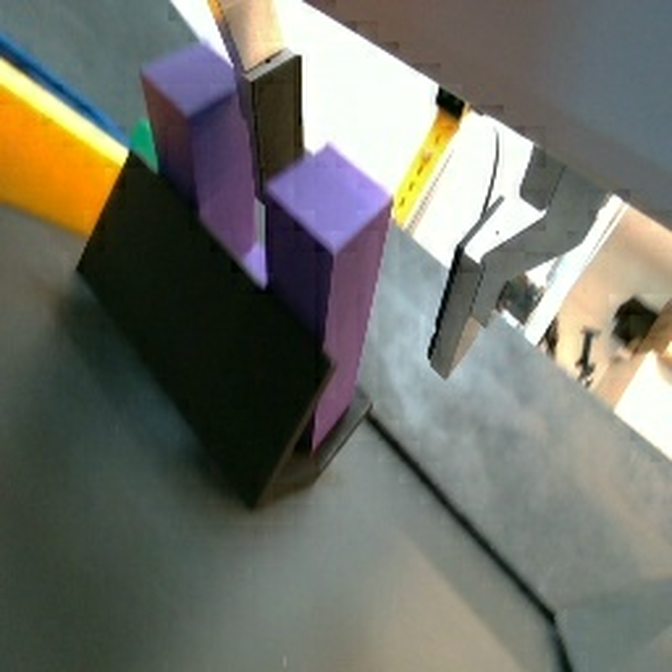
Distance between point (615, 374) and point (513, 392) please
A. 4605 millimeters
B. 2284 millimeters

A. 4605 millimeters

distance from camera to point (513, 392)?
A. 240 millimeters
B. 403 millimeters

B. 403 millimeters

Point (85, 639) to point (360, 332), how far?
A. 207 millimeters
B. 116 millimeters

B. 116 millimeters

